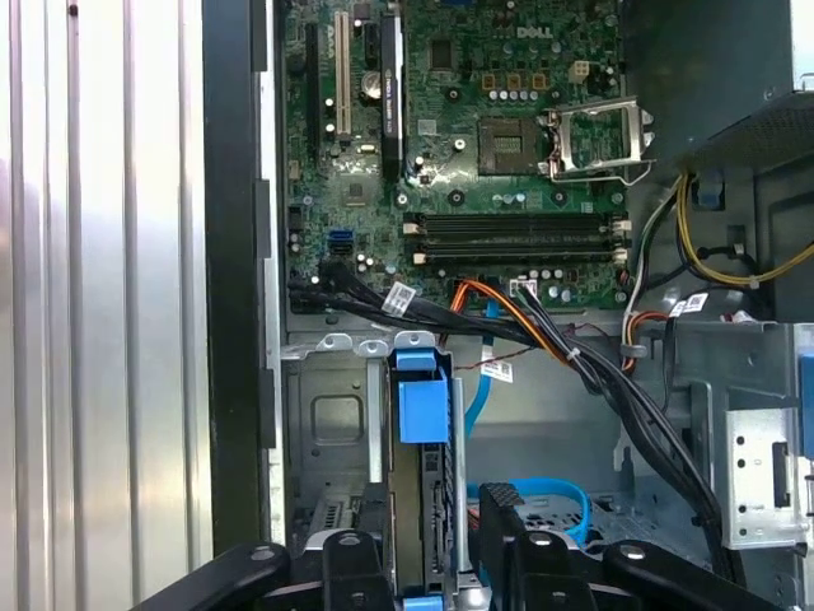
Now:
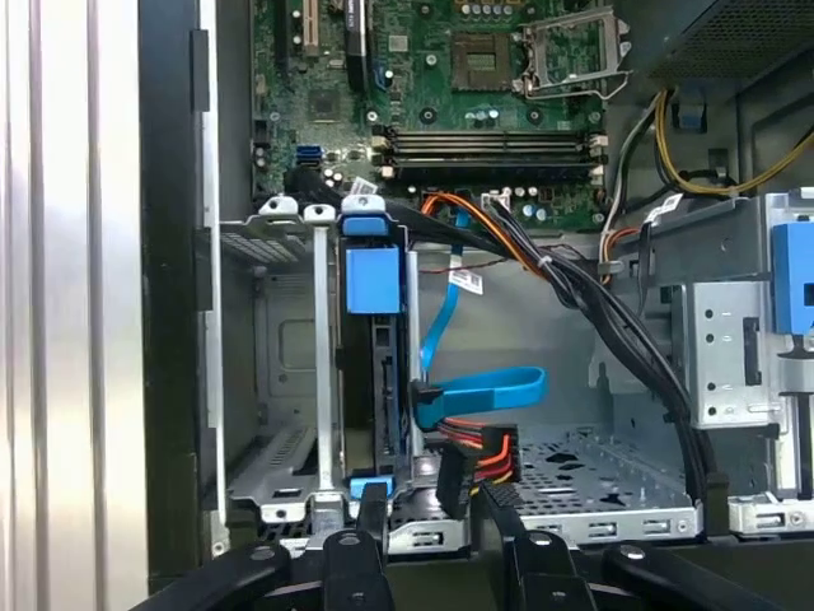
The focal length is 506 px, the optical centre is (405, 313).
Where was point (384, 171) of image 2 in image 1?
[416, 257]
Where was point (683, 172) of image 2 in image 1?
[702, 249]
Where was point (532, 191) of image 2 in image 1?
[557, 273]
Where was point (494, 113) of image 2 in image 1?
[520, 197]
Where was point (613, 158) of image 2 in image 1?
[635, 237]
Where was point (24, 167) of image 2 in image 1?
[64, 247]
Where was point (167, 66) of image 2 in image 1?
[232, 219]
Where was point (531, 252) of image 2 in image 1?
[560, 345]
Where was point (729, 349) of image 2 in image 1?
[759, 473]
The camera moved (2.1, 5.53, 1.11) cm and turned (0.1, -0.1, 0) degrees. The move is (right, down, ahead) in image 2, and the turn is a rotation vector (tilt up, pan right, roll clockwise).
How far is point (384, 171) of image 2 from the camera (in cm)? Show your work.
In image 1: (416, 257)
Lens distortion: small
Corrected for the turn = (416, 257) rotated by (-0.1, 0.1, 0) degrees = (417, 258)
Disparity in y = 258 - 171 = 87 px
Pixels from centre = 258 - 313 = -55 px
Depth = (focal length * move down - pixels from centre * move ahead) / disparity = (506 * 5.53 - (-55) * 1.11) / 87 = (2798.18 - (-61.05)) / 87 = 2859.23 / 87 = 32.9 cm
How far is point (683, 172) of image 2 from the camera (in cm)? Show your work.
In image 1: (702, 249)
Lens distortion: small
Corrected for the turn = (702, 249) rotated by (-0.1, 0.1, 0) degrees = (703, 250)
Disparity in y = 250 - 172 = 78 px
Pixels from centre = 250 - 313 = -63 px
Depth = (focal length * move down - pixels from centre * move ahead) / disparity = (506 * 5.53 - (-63) * 1.11) / 78 = (2798.18 - (-69.93)) / 78 = 2868.11 / 78 = 36.8 cm
